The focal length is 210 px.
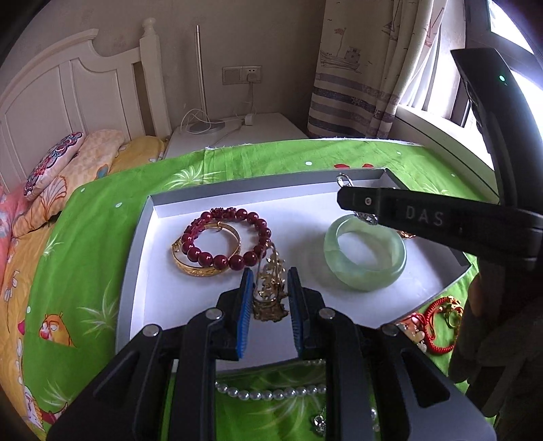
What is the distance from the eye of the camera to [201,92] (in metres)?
0.71

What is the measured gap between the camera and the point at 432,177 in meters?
0.30

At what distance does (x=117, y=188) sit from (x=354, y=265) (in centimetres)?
32.7

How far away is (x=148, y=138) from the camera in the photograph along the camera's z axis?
0.75m

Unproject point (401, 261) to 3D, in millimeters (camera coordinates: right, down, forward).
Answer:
(113, 33, 152)

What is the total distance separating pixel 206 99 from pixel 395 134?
776 mm

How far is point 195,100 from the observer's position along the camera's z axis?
77.8 centimetres

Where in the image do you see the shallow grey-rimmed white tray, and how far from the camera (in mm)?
(237, 193), 218 mm

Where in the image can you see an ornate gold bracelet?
(269, 288)

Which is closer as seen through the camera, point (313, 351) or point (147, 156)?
point (313, 351)

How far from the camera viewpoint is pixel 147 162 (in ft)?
2.05

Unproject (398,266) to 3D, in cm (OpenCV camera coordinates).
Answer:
(10.7, 3.6, 14.9)

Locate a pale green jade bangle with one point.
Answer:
(365, 259)

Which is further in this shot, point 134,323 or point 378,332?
point 134,323

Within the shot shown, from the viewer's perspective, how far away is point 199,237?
18.7 cm

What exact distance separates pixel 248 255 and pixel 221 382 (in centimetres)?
9.7

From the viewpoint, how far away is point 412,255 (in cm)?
17.9

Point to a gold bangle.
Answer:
(200, 270)

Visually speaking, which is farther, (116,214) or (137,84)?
(137,84)

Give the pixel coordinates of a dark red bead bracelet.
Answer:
[225,243]

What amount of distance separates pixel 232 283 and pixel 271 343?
0.06 m

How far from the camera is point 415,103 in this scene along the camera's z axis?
502mm
